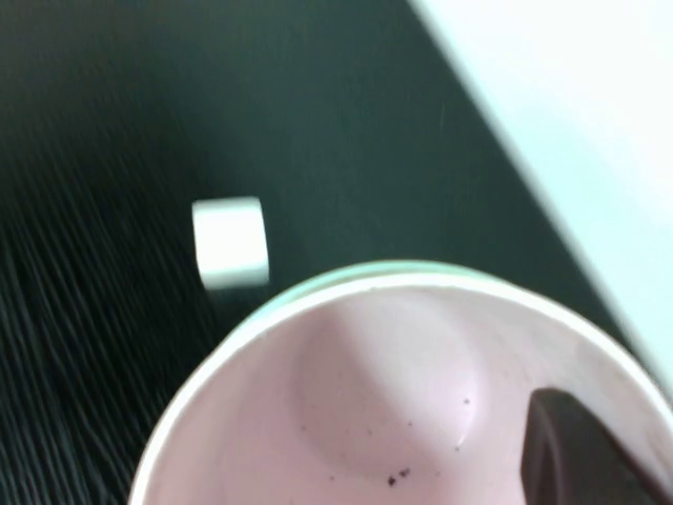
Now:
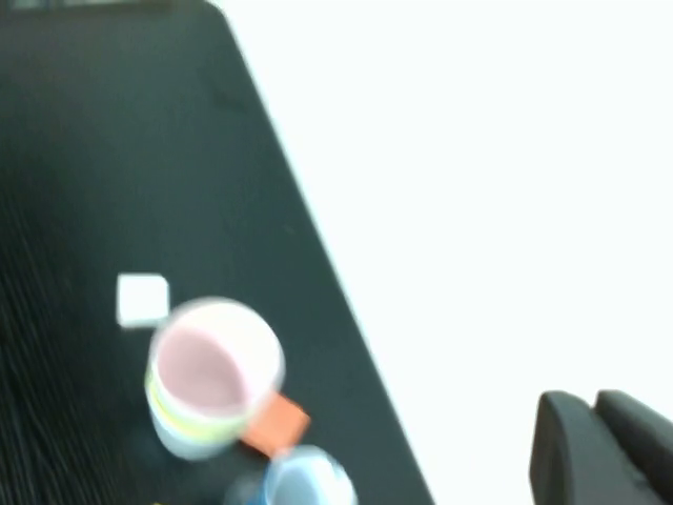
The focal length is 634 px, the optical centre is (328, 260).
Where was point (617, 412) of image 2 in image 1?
on the gripper
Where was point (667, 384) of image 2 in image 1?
out of view
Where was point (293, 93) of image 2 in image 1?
out of view
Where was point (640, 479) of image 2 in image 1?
on the gripper
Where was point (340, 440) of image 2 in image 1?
hidden
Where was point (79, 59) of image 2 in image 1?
out of view
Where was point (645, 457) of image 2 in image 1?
on the gripper
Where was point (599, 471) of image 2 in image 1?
on the gripper
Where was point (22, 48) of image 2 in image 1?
out of view
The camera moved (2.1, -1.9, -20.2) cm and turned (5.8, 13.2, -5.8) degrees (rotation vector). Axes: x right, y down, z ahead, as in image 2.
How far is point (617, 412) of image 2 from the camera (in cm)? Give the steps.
Same point in image 1: it moves with the camera, so can't triangulate
Depth by eye ≈ 10.3 cm
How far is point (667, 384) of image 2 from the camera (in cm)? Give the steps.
Same point in image 1: out of view, so can't triangulate
Depth by eye ≈ 51.5 cm
